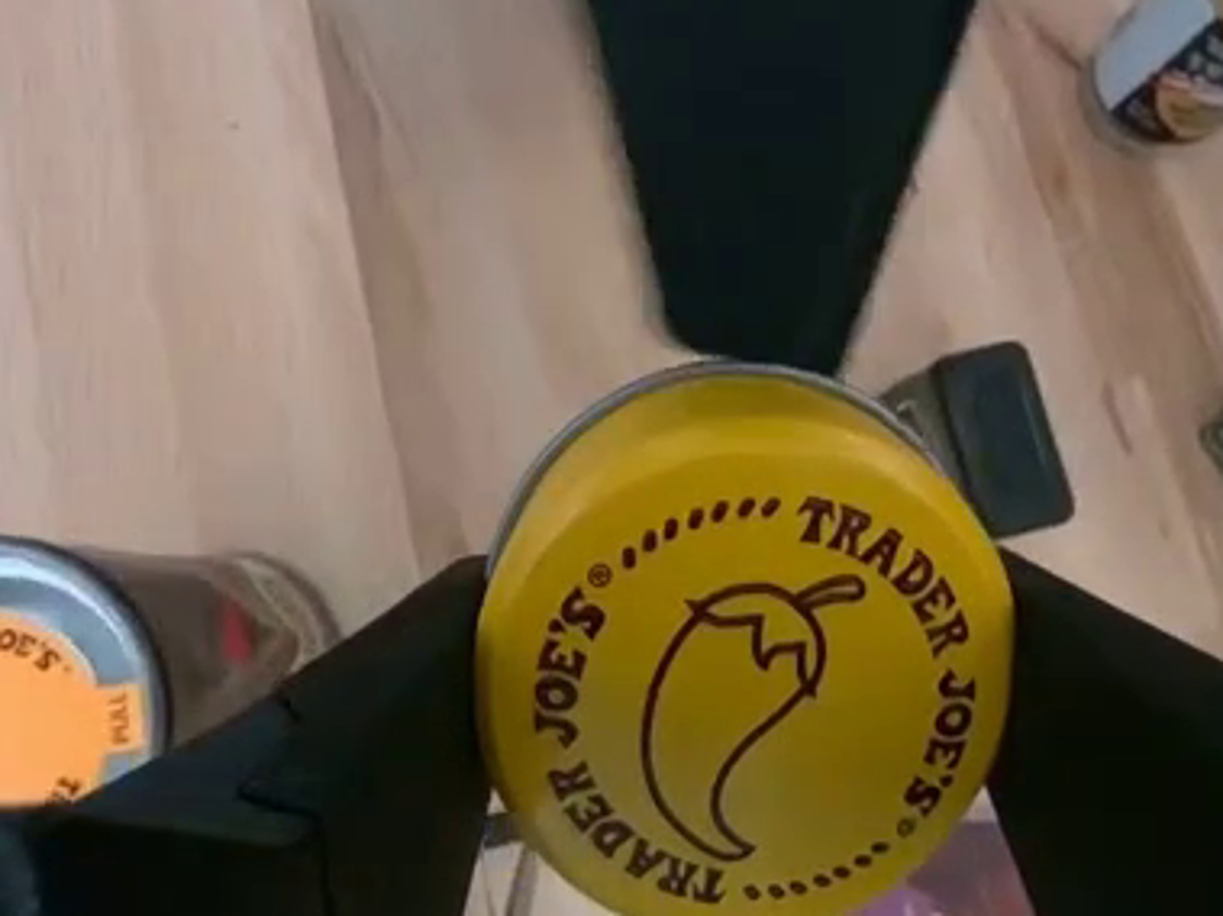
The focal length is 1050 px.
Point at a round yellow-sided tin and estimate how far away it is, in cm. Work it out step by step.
Position in the image: (743, 643)
Opposite edges: (479, 651), (1008, 651)
Size in pixels = 1008 - 479 = 529 px
Physical size ≈ 4.5 cm
Depth = focal length × physical size / size in pixels = 1050 × 4.5 / 529 = 8.9 cm
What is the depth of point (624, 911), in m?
0.09
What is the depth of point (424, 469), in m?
0.38
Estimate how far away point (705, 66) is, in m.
0.07
